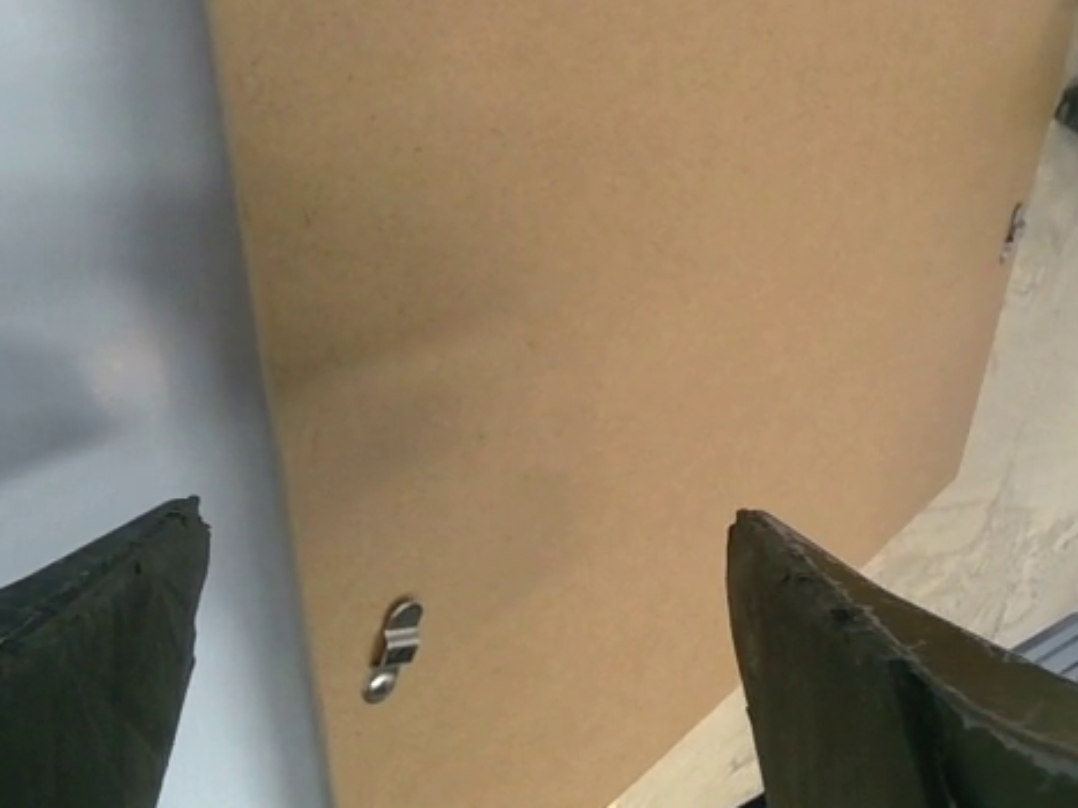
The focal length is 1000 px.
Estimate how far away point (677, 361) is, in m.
0.249
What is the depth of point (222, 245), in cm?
16.9
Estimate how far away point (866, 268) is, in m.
0.298
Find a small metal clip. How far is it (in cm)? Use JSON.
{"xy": [407, 615], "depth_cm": 21.2}
